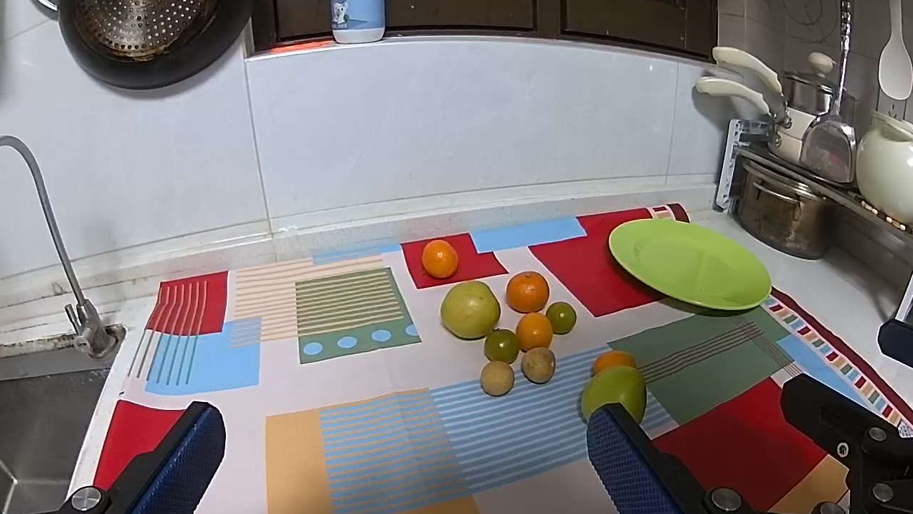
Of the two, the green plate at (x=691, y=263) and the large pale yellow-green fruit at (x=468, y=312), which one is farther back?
the green plate
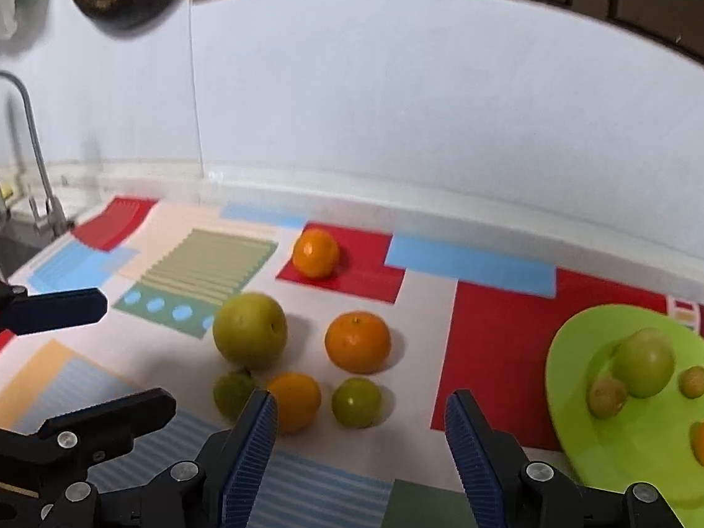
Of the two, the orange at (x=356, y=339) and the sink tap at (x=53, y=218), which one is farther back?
the sink tap
